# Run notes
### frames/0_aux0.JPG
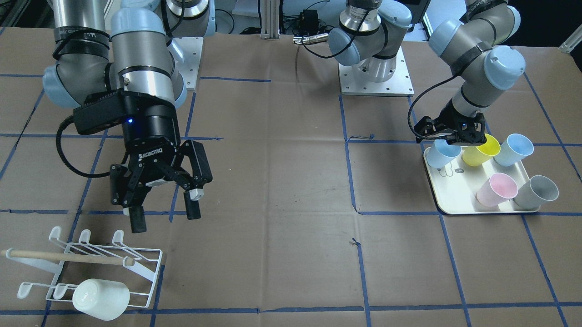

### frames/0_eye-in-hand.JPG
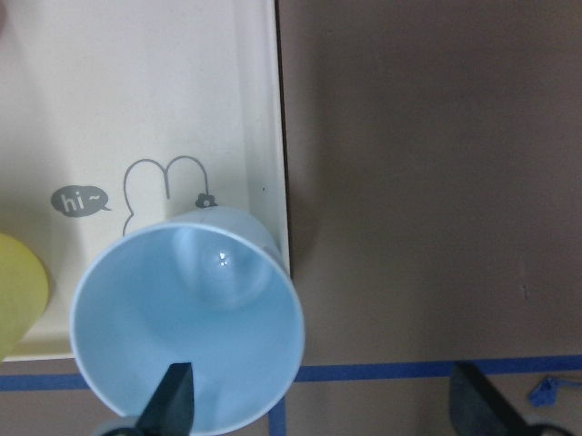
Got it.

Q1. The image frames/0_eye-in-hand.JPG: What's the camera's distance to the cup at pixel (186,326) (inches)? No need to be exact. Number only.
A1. 8

